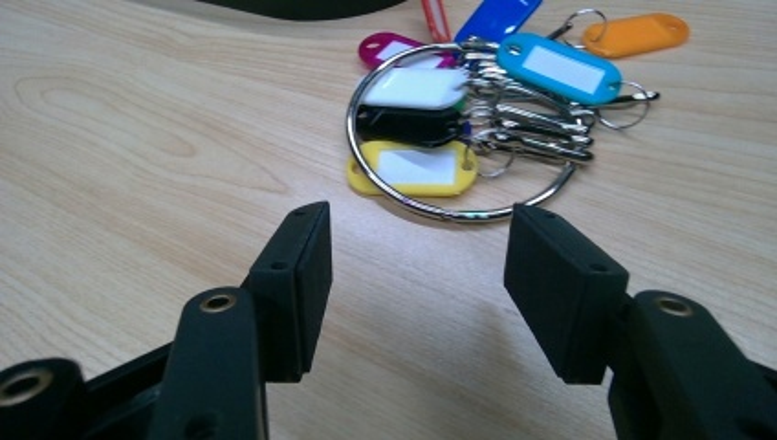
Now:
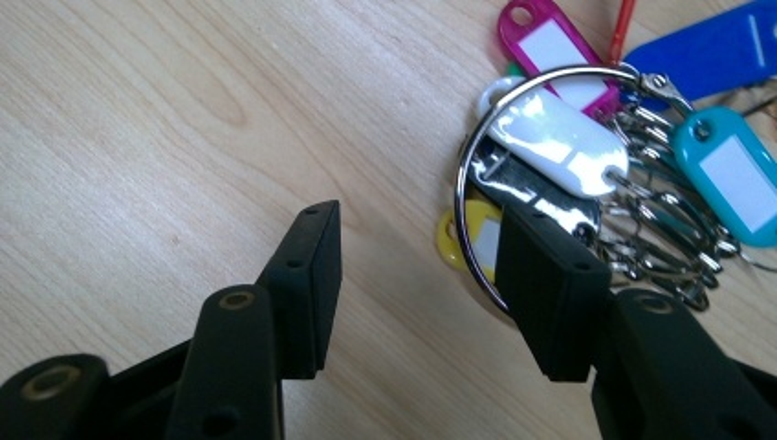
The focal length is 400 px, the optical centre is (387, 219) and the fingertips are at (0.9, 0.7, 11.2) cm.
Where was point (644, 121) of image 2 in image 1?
[474, 62]
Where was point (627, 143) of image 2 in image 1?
[466, 73]
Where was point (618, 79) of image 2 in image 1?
[447, 51]
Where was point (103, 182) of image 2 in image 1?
[88, 214]
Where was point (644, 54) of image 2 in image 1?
[461, 34]
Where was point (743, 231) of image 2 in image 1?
[585, 96]
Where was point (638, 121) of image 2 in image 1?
[471, 64]
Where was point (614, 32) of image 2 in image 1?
[432, 29]
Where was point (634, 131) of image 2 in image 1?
[470, 68]
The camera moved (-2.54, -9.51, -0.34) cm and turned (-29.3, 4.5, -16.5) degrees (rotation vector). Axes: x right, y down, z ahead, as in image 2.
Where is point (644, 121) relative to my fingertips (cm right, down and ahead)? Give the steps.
In image 1: (474, 62)
Lens distortion: small
Without the rotation = (474, 62) rotated by (29.3, -4.5, 16.5) degrees = (565, -208)
Shift in y = -208 - 121 = -329 px
Pixels from centre = -208 - 219 = -427 px
Depth = (focal length * move down - pixels from centre * move ahead) / shift = (400 * (-9.51) - (-427) * (-0.34)) / (-329) = (-3804 - 145.18) / (-329) = -3949.18 / (-329) = 12.0 cm
Right of the camera = (x - centre x) * depth / focal length = (644 - 387) * 12.0 / 400 = 7.7 cm
Down from the camera = (y - centre y) * depth / focal length = (121 - 219) * 12.0 / 400 = -2.9 cm
Offset = (right, down, depth) - fingertips = (7.7, -2.9, 12.0) - (0.9, 0.7, 11.2) = (6.8, -3.6, 0.8) cm
Between the fingers? no
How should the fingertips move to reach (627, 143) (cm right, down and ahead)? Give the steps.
In image 1: (466, 73)
Lens distortion: small
Without the rotation = (466, 73) rotated by (29.3, -4.5, 16.5) degrees = (548, -192)
Shift in y = -192 - 143 = -335 px
Pixels from centre = -192 - 219 = -411 px
Depth = (focal length * move down - pixels from centre * move ahead) / shift = (400 * (-9.51) - (-411) * (-0.34)) / (-335) = (-3804 - 139.74) / (-335) = -3943.74 / (-335) = 11.8 cm
Right of the camera = (x - centre x) * depth / focal length = (627 - 387) * 11.8 / 400 = 7.1 cm
Down from the camera = (y - centre y) * depth / focal length = (143 - 219) * 11.8 / 400 = -2.2 cm
Offset = (right, down, depth) - fingertips = (7.1, -2.2, 11.8) - (0.9, 0.7, 11.2) = (6.2, -2.9, 0.6) cm
Between the fingers? no
